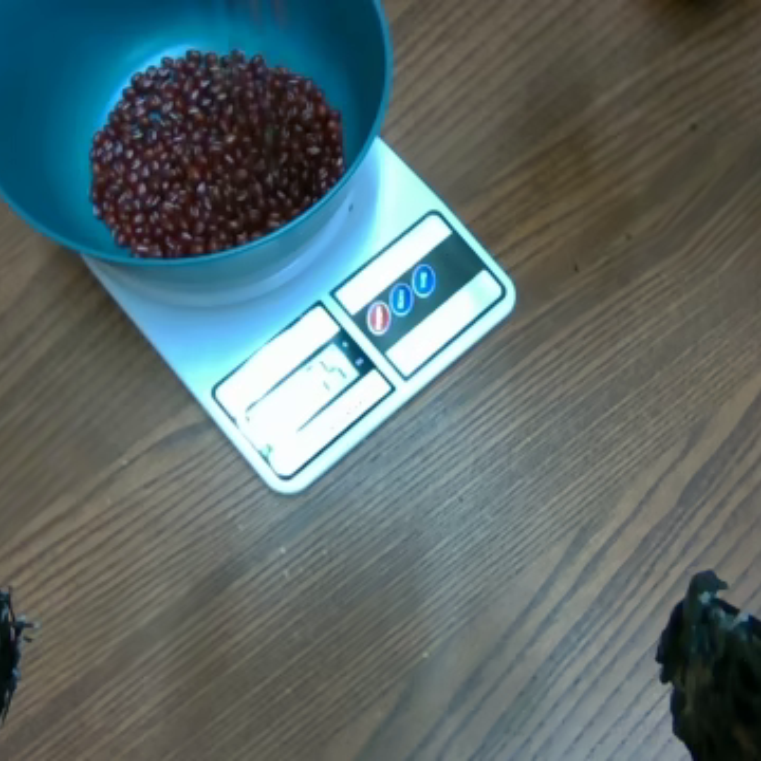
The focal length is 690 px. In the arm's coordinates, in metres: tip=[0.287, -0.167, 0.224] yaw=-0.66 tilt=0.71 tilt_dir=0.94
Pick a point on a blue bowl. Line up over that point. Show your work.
Blue bowl: pixel (58, 51)
Where the gripper would land: (356, 580)
Error right in the picture ≈ -0.136 m
Error up in the picture ≈ 0.227 m
Picture right, in the arm's axes = (cos(yaw), sin(yaw)) = (cos(-0.66), sin(-0.66)) = (0.790, -0.613)
Picture up, in the arm's axes = (-sin(yaw), cos(yaw)) = (0.613, 0.790)
Move = error right · picture right + error up · picture up = -0.136 · (0.790, -0.613) + 0.227 · (0.613, 0.790) = (0.032, 0.263) m
Goal = tip + move = (0.287, -0.167) + (0.032, 0.263) = (0.319, 0.096) m
Distance to move = √(0.032² + 0.263²) = 0.265 m
Lined up before the move (within 0.02 m)? 0.265 ≥ 0.02, so no
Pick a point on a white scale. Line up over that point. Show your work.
White scale: pixel (301, 360)
Where the gripper would land: (356, 580)
Error right in the picture ≈ -0.027 m
Error up in the picture ≈ 0.100 m
Picture right, in the arm's axes = (cos(yaw), sin(yaw)) = (cos(-0.66), sin(-0.66)) = (0.790, -0.613)
Picture up, in the arm's axes = (-sin(yaw), cos(yaw)) = (0.613, 0.790)
Move = error right · picture right + error up · picture up = -0.027 · (0.790, -0.613) + 0.100 · (0.613, 0.790) = (0.040, 0.096) m
Goal = tip + move = (0.287, -0.167) + (0.040, 0.096) = (0.327, -0.071) m
Distance to move = √(0.040² + 0.096²) = 0.104 m
Lined up before the move (within 0.02 m)? 0.104 ≥ 0.02, so no
